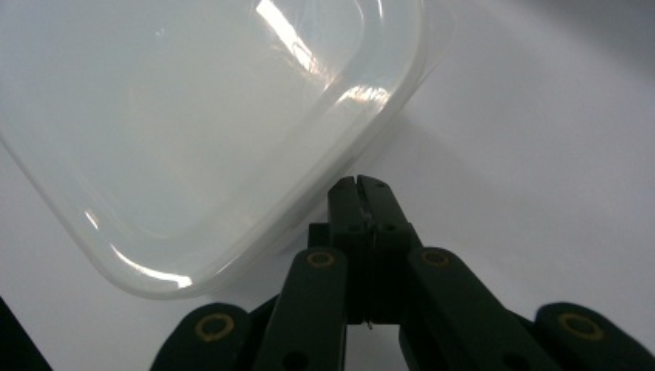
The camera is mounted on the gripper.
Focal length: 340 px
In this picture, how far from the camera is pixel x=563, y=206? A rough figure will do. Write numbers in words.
Thirteen centimetres.
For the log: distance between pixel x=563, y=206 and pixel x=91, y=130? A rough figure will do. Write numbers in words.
Twenty-two centimetres.
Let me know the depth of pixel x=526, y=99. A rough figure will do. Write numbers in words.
Thirteen centimetres.
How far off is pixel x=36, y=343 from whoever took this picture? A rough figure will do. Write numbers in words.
Sixteen centimetres.
